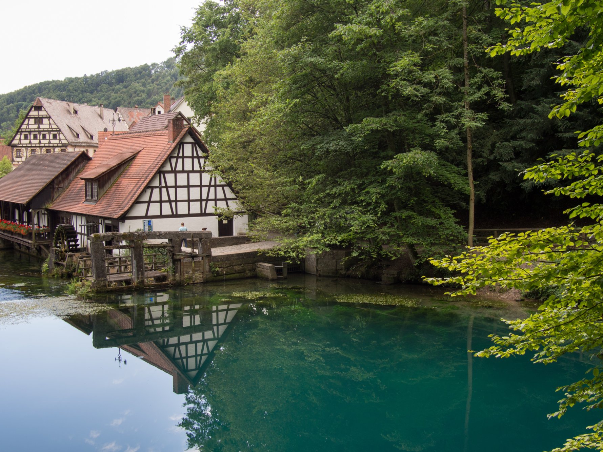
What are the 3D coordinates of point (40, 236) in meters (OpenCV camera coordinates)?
(-13.10, 0.52, 25.68)

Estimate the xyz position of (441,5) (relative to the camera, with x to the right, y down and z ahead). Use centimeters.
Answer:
(505, -796, 1855)

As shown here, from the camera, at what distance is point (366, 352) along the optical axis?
11862 mm

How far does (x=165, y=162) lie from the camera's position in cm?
2188

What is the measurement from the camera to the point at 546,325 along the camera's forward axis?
15.5ft

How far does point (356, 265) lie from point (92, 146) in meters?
44.4

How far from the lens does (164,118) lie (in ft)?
77.8

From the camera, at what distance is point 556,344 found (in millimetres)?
5059

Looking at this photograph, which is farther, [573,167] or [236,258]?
[236,258]

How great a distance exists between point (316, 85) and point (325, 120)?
142 centimetres

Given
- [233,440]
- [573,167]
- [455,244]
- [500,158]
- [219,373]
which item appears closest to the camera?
[573,167]

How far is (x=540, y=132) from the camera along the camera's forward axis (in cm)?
1828

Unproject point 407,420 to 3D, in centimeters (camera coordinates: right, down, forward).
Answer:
(182, 332, 875)

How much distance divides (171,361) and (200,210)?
11507 millimetres

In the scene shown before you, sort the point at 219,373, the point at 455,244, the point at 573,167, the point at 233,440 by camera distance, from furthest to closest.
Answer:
the point at 455,244 → the point at 219,373 → the point at 233,440 → the point at 573,167

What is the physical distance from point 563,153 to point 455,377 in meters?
10.2

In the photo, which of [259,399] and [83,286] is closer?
[259,399]

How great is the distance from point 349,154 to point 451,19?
6.15 metres

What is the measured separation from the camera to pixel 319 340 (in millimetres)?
12774

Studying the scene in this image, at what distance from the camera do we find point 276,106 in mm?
17108

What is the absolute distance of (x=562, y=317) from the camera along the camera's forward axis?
468 cm

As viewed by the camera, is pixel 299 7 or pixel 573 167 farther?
pixel 299 7

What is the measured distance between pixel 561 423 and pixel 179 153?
17988 mm
